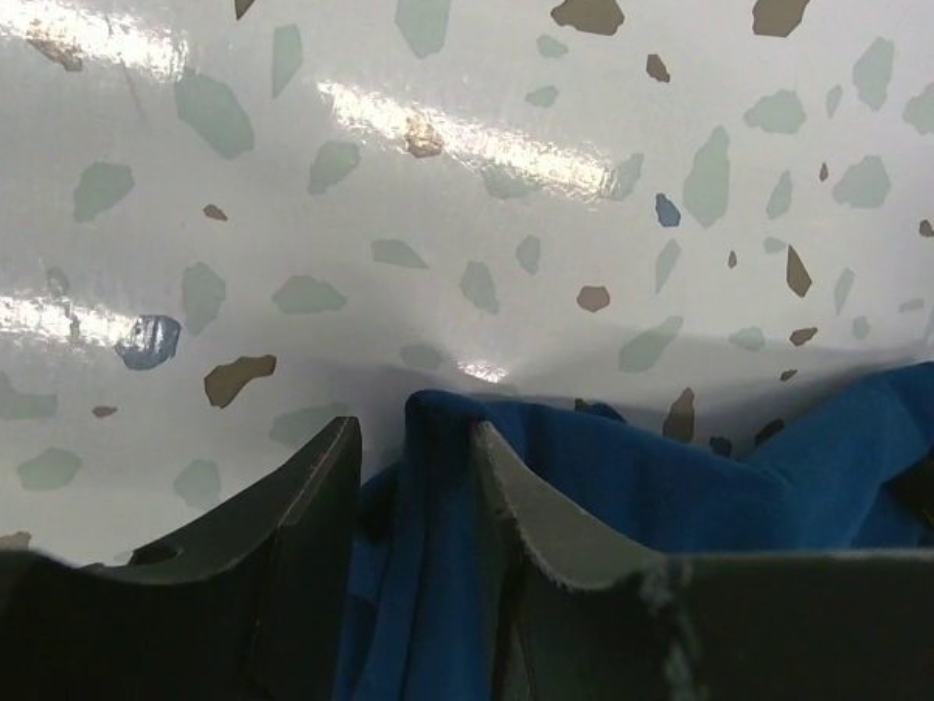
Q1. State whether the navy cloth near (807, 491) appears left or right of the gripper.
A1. right

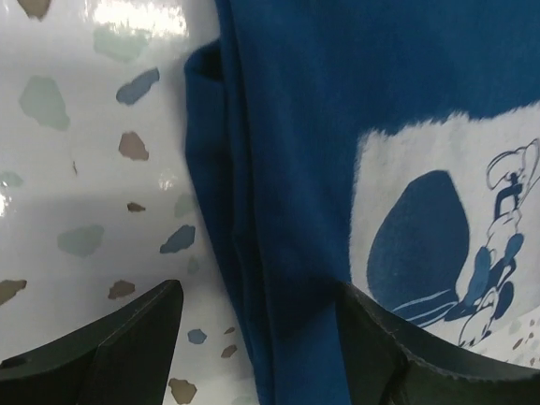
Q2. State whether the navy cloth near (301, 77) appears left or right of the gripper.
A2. right

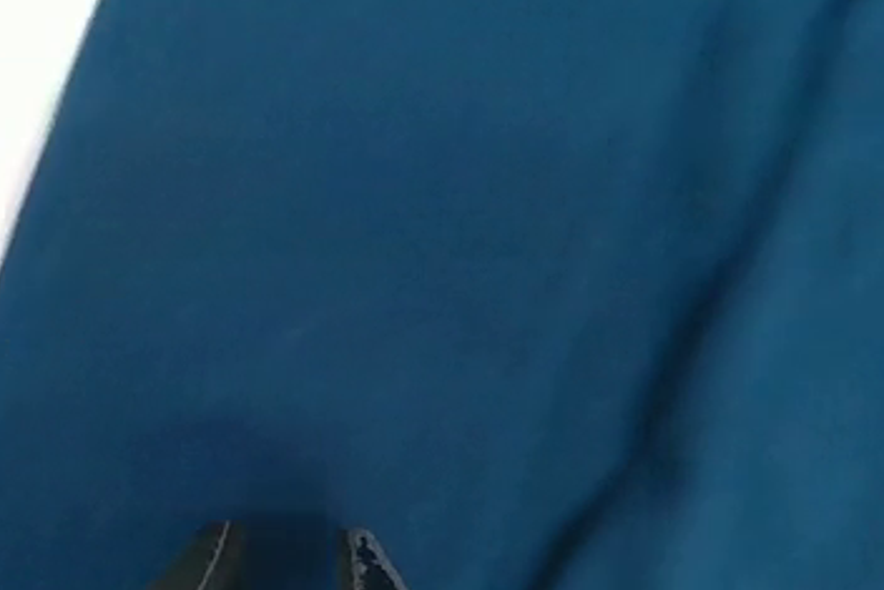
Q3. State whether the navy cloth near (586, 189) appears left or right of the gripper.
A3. right

